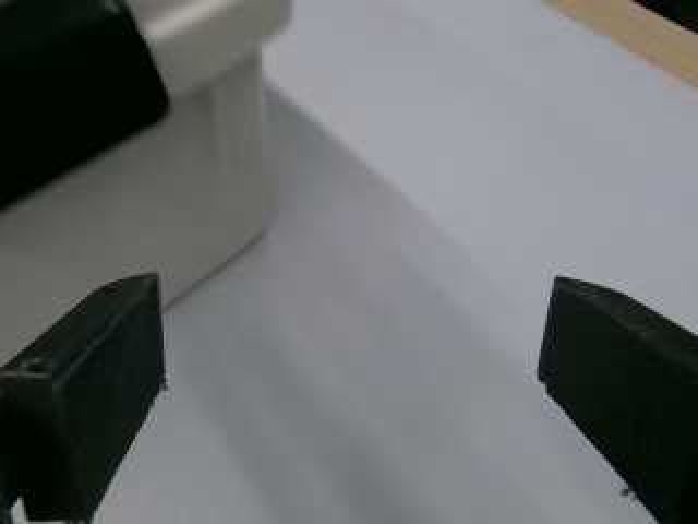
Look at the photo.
1. Depth order question: does the point at pixel (116,219) come after point (127,97) going away from the camera? (Y/N)
Y
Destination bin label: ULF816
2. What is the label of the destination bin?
The destination bin label is ULF816.
3. how far apart the point at pixel (116,219) and point (624,167)
Give it in mm. Roughly is fine. Write numbers in words.
two hundred sixty-three millimetres
4. What's the depth of point (413,348) in this frame in mm? Roughly is fine. Write numbers in words.
two hundred seventeen millimetres
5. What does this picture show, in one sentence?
It shows a close view of a pale surface between two dark gripper fingers, with part of a light-coloured plastic container beside them.
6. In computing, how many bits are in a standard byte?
A standard byte has eight bits.
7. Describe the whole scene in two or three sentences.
Two dark gripper fingers reach in from the lower left and lower right over a plain, pale surface. A light-coloured plastic container with a black part stands at the upper left and casts a soft shadow. A strip of light wood shows in the top right corner.
8. What's the range from the camera to point (694,51) in mm? Roughly is fine. Write numbers in words.
three hundred sixty millimetres
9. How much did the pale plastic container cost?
Can't tell from the photo.
